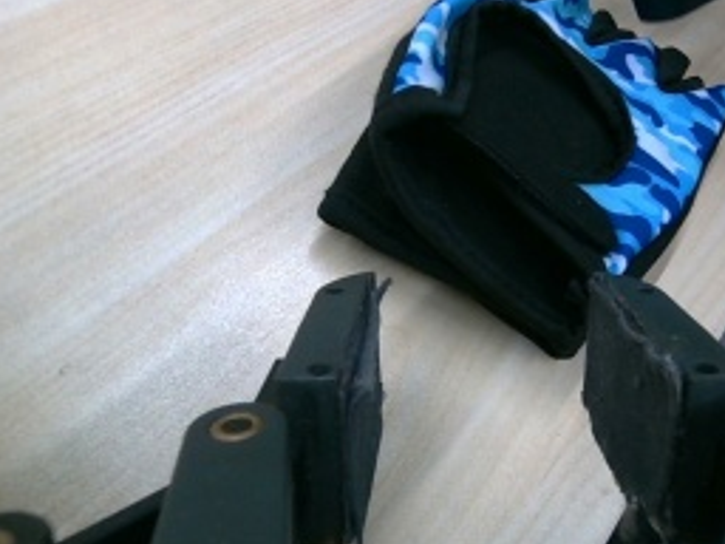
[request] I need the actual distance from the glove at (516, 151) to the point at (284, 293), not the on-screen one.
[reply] 0.062 m
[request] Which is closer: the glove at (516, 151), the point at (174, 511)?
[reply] the point at (174, 511)
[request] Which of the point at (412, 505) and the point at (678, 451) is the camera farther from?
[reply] the point at (412, 505)
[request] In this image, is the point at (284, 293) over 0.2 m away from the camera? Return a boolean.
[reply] false
